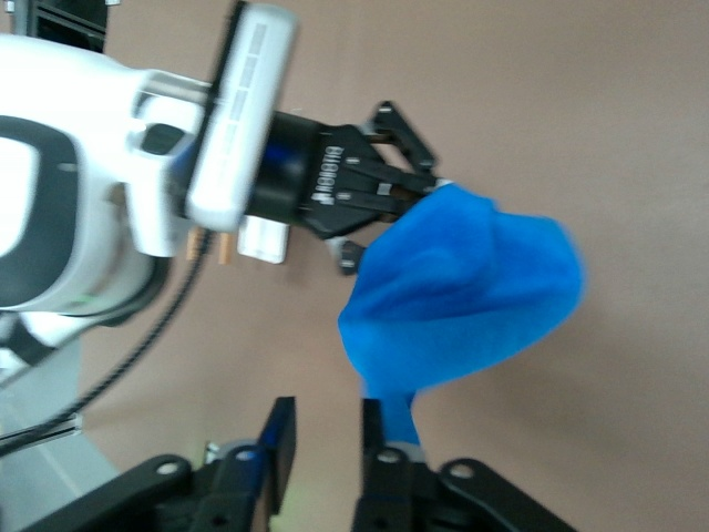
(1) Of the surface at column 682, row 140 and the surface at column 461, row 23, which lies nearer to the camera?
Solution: surface at column 682, row 140
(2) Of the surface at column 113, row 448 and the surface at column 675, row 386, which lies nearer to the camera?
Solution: surface at column 675, row 386
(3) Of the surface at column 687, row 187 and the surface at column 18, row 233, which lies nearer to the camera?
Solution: surface at column 18, row 233
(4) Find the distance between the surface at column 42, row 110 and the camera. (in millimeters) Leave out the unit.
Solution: 249
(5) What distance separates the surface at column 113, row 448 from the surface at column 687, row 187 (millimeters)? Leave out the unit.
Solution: 1304
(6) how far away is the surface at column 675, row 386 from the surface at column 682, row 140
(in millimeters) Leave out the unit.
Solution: 242
